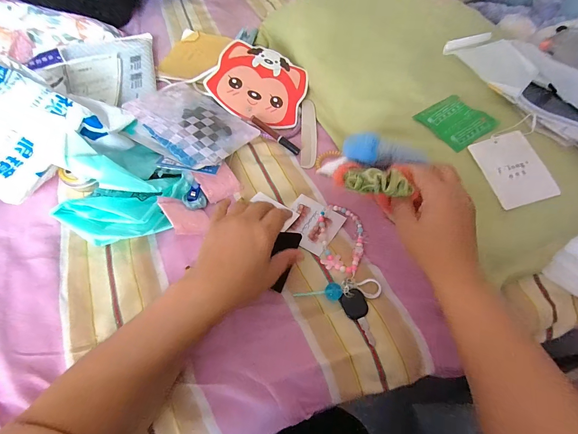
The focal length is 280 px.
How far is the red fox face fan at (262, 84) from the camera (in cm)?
51.5
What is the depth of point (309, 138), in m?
0.494
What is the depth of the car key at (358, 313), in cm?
32.4
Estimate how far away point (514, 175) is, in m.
0.343
